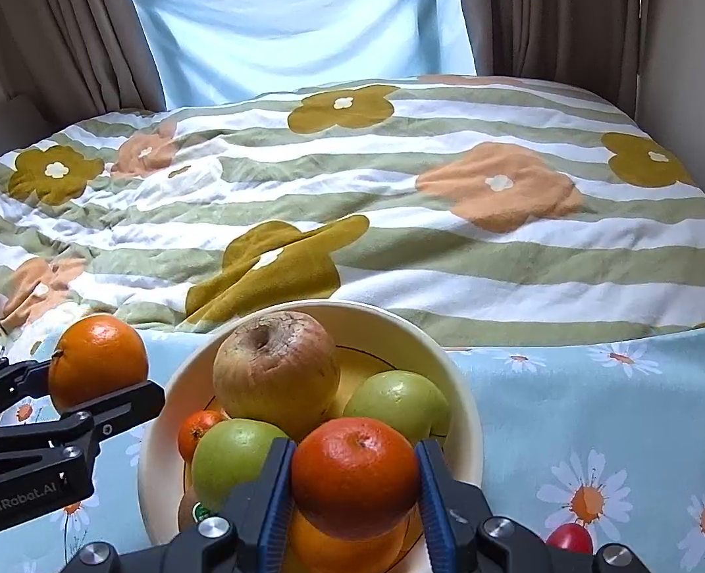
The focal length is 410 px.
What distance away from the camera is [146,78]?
48.69 inches

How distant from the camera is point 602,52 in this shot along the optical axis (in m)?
0.936

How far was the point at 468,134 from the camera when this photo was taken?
0.784 metres

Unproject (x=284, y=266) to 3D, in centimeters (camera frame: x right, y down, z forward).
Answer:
(-9.8, -3.0, 57.8)

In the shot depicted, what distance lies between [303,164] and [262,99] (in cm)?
40.9

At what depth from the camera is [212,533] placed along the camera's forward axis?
6.5 cm

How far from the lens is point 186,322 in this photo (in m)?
0.599

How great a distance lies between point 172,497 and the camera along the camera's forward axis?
0.203 metres

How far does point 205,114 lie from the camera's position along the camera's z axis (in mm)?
1028

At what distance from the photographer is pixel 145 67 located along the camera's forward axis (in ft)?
3.950

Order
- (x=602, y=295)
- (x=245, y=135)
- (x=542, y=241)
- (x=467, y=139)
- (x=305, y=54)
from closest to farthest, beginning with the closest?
(x=602, y=295) → (x=542, y=241) → (x=467, y=139) → (x=245, y=135) → (x=305, y=54)

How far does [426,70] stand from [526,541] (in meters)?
1.482

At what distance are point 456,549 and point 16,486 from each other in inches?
5.34

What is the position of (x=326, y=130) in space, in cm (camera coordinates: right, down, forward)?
(-5.9, -35.8, 87.4)

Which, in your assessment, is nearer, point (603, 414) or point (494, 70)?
point (603, 414)

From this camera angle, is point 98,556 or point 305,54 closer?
point 98,556

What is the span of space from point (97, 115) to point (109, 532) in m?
1.526

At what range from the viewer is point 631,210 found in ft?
1.865

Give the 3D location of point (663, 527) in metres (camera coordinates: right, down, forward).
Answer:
(0.188, 0.133, 0.154)

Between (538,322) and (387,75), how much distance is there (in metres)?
1.140

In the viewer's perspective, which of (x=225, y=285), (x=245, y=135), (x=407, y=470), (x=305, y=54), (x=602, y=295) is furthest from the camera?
(x=305, y=54)

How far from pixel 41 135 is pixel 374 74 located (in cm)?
127.3

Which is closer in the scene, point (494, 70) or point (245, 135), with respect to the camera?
point (245, 135)
